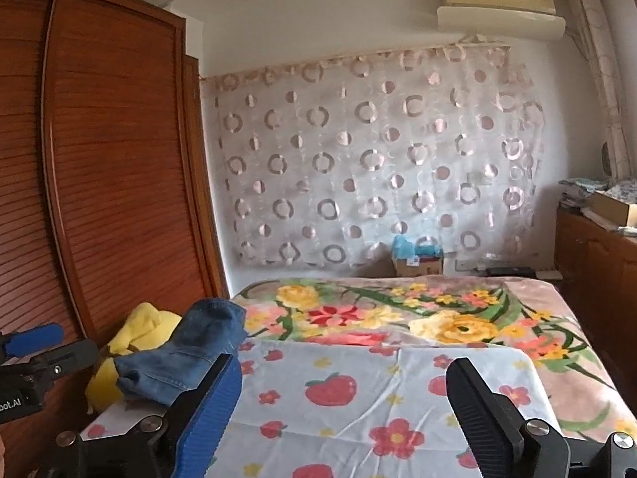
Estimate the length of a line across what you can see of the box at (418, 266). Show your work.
True span ≈ 30.2 cm
Edges: (394, 268), (443, 265)
Span in pixels = √((443 − 394)² + (268 − 265)²) = 49 px
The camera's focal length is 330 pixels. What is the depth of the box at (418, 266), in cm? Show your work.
Distance from the camera = focal length × true span / span in pixels = 330 × 30.2 / 49 = 203.4 cm
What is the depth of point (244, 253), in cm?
241.9
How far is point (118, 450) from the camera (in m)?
0.06
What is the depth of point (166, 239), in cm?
115.7
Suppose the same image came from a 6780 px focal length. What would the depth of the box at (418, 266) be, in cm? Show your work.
Distance from the camera = focal length × true span / span in pixels = 6780 × 30.2 / 49 = 4178.7 cm
